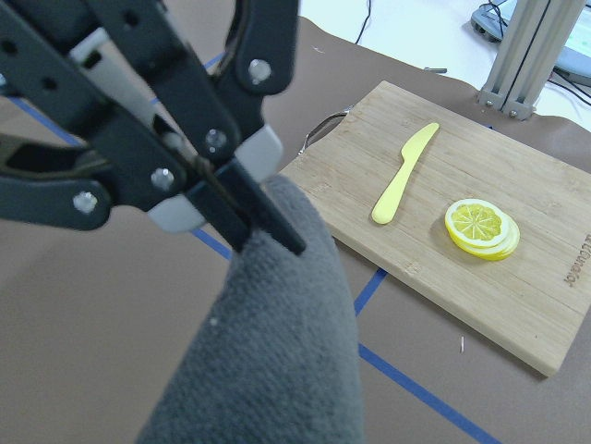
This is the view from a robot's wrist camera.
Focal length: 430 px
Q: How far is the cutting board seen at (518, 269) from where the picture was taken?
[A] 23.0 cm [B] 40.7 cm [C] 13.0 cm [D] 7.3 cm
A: B
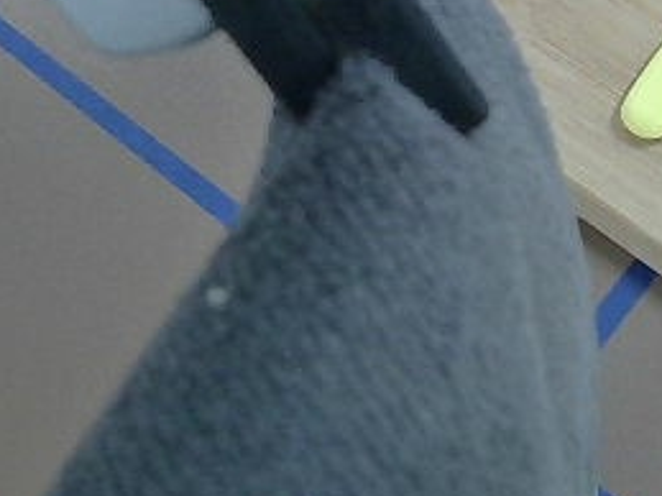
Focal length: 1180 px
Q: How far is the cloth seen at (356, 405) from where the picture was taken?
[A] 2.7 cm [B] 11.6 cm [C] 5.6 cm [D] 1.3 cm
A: B
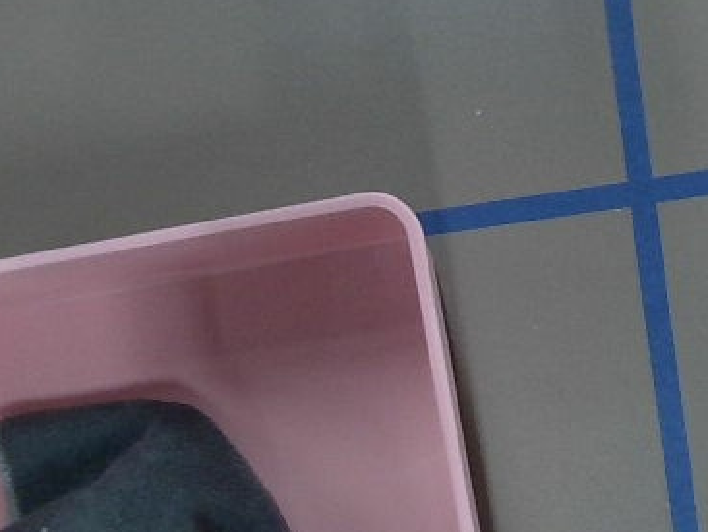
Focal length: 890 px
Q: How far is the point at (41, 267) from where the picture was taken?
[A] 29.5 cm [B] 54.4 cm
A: A
